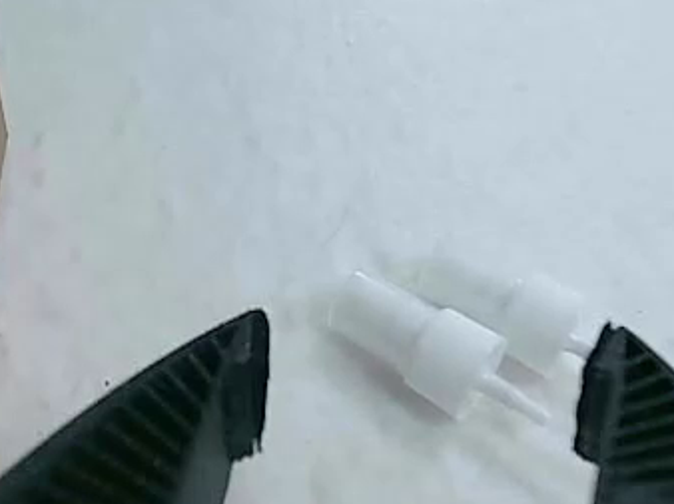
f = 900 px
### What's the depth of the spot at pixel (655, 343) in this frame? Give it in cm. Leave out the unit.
24.7

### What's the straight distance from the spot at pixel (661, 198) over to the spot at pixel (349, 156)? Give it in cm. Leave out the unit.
9.5

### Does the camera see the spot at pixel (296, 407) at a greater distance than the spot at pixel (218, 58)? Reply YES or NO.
NO

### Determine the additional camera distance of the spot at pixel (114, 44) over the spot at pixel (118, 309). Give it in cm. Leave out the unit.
6.2

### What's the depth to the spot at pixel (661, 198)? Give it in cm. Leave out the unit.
28.0

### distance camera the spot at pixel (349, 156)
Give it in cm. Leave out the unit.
27.6

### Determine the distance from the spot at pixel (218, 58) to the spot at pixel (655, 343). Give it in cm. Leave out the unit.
16.0

